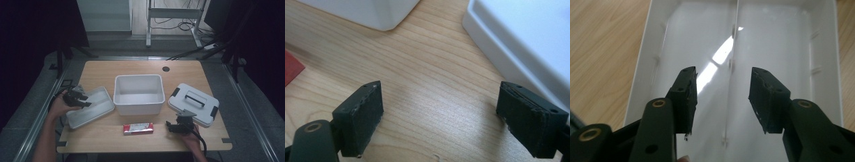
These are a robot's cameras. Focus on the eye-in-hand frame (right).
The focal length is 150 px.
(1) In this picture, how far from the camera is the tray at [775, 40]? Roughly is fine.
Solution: 16 cm
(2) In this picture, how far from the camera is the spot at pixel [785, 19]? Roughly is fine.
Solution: 17 cm
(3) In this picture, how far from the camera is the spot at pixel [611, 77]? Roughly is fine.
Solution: 17 cm
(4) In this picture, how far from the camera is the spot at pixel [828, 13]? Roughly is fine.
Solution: 16 cm
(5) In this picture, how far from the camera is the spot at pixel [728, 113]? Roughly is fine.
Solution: 15 cm
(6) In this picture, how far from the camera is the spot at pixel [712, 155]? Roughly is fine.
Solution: 14 cm
